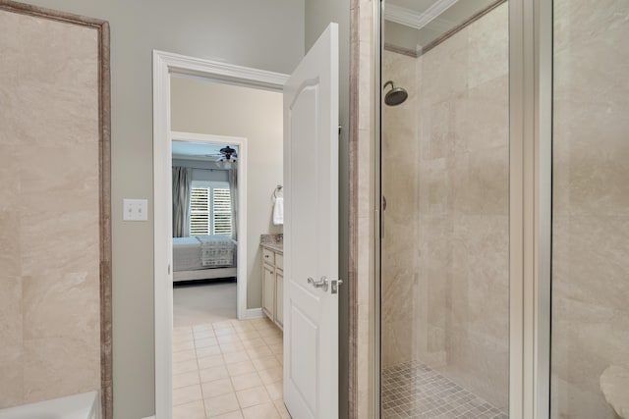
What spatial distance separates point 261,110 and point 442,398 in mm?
3508

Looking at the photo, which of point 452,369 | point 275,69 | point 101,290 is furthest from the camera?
point 275,69

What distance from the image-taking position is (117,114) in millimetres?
1663

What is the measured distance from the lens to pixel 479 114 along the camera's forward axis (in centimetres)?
115

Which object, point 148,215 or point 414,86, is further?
point 148,215

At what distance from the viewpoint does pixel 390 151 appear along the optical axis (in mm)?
1472

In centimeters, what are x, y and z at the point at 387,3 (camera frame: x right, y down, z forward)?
(34, -96, 144)

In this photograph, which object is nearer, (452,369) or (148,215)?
(452,369)

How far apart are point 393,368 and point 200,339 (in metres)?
2.31

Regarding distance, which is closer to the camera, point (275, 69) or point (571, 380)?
point (571, 380)

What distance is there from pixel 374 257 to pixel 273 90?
1.36 metres

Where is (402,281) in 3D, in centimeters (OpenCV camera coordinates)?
(41, 34, 145)

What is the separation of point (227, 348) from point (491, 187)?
105 inches

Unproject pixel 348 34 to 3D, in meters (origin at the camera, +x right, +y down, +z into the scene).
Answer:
(0.17, -0.88, 1.55)

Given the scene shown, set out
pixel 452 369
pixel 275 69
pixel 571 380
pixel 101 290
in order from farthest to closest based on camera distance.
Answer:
pixel 275 69 → pixel 101 290 → pixel 452 369 → pixel 571 380

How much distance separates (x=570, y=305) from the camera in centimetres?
89

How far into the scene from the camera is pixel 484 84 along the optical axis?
1130mm

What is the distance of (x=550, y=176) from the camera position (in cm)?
80

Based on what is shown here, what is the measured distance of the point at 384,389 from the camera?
4.77ft

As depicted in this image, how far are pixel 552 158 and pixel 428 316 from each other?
0.87 metres

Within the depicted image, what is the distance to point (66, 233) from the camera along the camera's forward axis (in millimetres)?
1566

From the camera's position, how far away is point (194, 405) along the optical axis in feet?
6.62

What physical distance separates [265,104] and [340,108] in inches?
99.4
